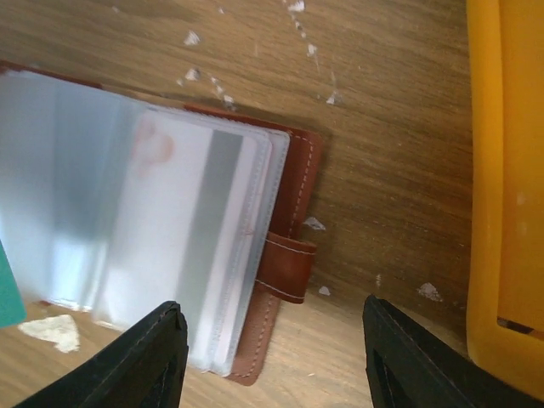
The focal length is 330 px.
### Relative to the yellow bin near (507, 27), is the camera's pointing error a leftward one?
A. no B. yes
B

### Were the teal credit card near (12, 308) dragged directly toward the gripper, would it drift left or right in this view?
A. left B. right
B

